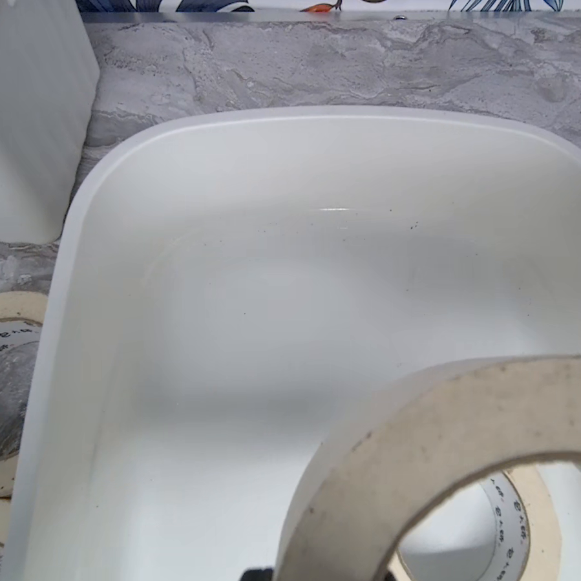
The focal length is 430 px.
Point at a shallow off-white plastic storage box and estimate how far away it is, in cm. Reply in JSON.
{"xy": [293, 256], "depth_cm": 32.7}
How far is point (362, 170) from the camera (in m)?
0.296
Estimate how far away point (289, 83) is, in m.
0.383
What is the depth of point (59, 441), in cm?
20.9
